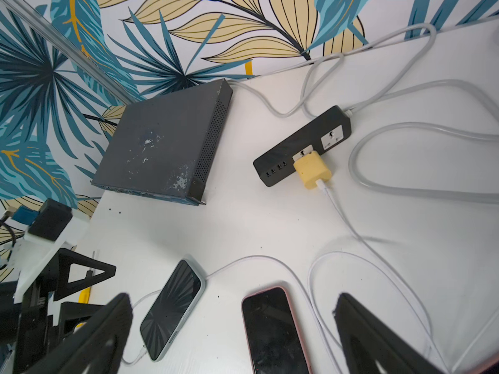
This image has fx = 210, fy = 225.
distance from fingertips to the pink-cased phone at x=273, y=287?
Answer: 23.2 centimeters
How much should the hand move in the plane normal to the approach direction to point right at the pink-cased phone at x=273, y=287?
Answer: right: 5.7 centimeters / down: 17.1 centimeters
